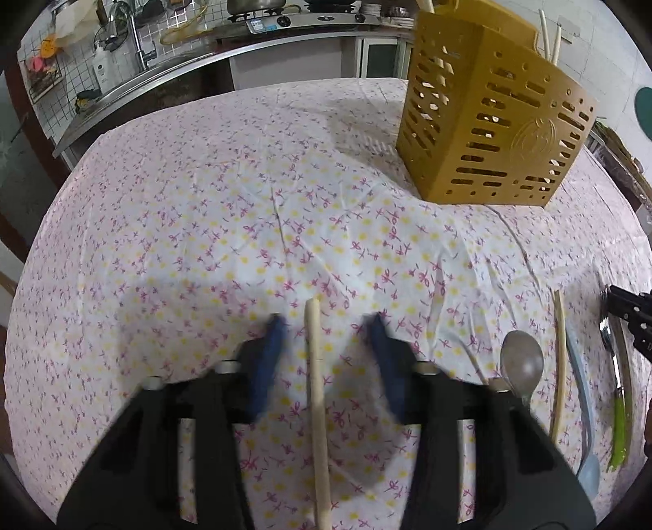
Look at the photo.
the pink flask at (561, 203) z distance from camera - No pink flask in view.
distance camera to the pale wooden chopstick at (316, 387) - 11 centimeters.
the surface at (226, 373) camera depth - 7 centimeters.
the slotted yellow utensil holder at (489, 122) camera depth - 11 centimeters.
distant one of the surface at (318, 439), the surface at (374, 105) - The surface at (374, 105).
